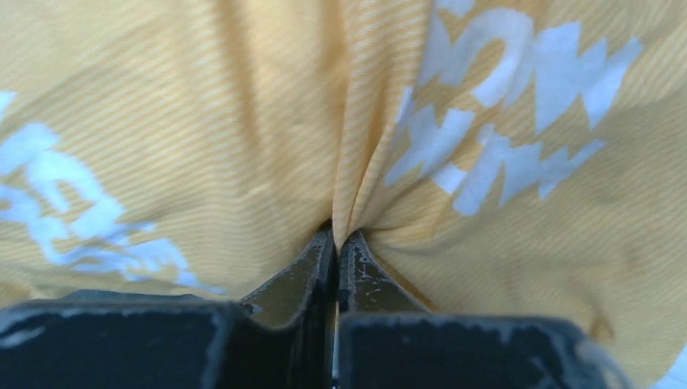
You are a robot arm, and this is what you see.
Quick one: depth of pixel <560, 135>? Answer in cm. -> about 12.4 cm
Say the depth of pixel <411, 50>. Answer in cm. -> about 10.7 cm
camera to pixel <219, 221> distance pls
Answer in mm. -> about 133 mm
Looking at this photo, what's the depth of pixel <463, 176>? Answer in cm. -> about 12.9 cm
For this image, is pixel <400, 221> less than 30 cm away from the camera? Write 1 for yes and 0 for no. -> 1
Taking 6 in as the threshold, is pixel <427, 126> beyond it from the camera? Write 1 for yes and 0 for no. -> 0
